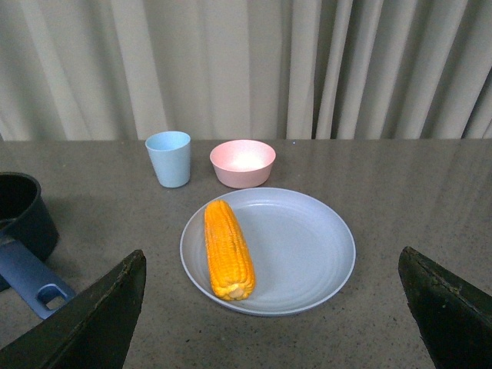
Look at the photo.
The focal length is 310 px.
Scanning the photo from right to left, which object comes up first: the pot handle or the corn?
(A) the corn
(B) the pot handle
-> (A)
Which direction, right or left, in the image should the corn be carried to place it onto the pot handle?
(A) left
(B) right
-> (A)
